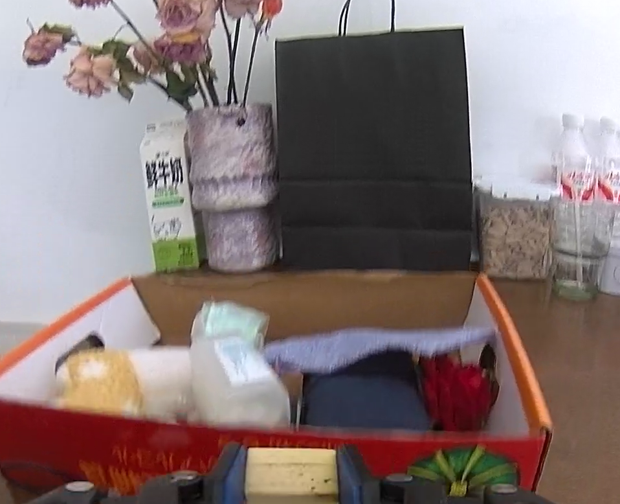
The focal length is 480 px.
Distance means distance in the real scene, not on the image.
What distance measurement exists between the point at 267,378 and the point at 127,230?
2.349 feet

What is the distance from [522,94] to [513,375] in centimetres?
54.8

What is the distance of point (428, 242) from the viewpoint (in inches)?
24.68

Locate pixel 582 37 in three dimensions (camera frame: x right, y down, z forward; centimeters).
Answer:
(41.0, -34.7, 60.0)

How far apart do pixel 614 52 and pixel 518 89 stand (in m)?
0.182

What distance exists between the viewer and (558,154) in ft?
2.047

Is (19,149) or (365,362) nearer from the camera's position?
(365,362)

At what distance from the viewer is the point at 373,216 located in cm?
64.1

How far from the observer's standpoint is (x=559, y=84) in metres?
0.629

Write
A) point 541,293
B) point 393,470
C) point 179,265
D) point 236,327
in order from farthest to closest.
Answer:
1. point 179,265
2. point 541,293
3. point 236,327
4. point 393,470

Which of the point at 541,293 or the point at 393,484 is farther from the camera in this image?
the point at 541,293

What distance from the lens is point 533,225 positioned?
590 mm

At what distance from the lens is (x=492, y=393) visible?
0.277m

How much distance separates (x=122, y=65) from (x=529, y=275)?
637 millimetres

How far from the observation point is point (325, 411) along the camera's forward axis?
250 millimetres

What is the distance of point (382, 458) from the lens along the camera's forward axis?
0.193 metres

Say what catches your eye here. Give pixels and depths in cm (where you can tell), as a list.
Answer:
- clear plastic container [239, 386]
- pale yellow rectangular block [291, 473]: 11.9 cm
- yellow-and-white plush toy [103, 383]: 28.8 cm
- orange-and-red cardboard box [510, 340]: 27.2 cm
- lilac towel [375, 344]: 28.0 cm
- navy cloth [369, 402]: 24.9 cm

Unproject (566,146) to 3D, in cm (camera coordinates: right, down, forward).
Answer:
(36.8, -16.8, 61.8)
